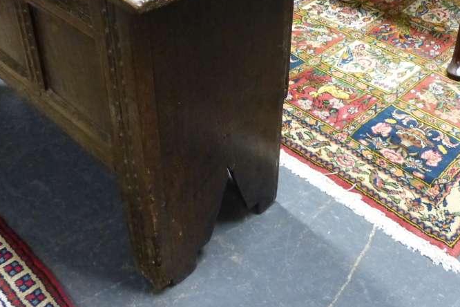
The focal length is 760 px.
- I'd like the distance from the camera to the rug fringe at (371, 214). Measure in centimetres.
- 172.2cm or so.
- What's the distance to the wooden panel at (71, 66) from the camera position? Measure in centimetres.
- 147.4cm from the camera.
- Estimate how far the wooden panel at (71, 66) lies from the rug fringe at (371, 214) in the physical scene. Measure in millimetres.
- ~756mm
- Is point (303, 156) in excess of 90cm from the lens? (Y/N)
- Y.
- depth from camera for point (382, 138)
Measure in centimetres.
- The depth is 193.5cm.
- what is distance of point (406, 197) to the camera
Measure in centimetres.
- 176.2cm from the camera.
